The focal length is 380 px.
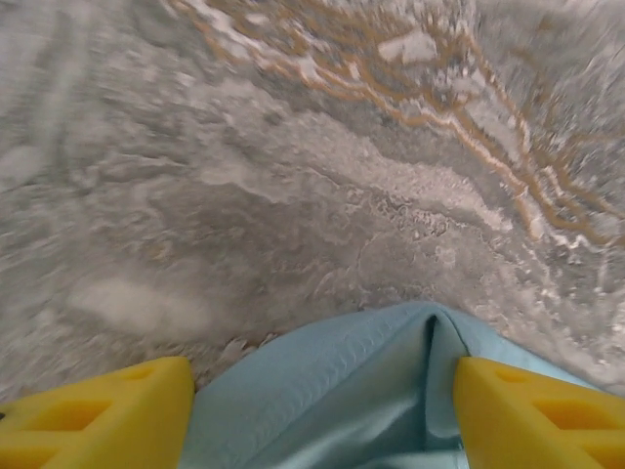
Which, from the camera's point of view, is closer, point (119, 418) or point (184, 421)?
point (119, 418)

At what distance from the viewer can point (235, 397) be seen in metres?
0.09

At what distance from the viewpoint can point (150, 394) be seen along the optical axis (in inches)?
2.91

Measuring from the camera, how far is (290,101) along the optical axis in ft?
0.33

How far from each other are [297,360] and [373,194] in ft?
0.15

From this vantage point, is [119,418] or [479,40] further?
[479,40]

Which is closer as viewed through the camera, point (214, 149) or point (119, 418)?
point (119, 418)

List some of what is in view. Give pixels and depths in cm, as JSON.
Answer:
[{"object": "shirt", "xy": [332, 390], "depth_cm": 8.7}]

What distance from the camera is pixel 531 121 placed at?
110mm

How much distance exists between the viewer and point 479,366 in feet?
0.27

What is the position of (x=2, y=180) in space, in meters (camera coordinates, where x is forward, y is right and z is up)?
(0.089, -0.074, 0.013)

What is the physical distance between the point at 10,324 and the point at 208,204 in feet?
0.18

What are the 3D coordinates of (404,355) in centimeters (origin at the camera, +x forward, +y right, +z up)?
(9.2, 2.1, -2.9)

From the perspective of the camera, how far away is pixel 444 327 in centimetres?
9.4

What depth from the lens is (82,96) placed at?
91mm

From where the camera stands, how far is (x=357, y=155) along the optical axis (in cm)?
10.2

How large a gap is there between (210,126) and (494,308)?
0.09m

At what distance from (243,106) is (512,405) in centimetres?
8.8
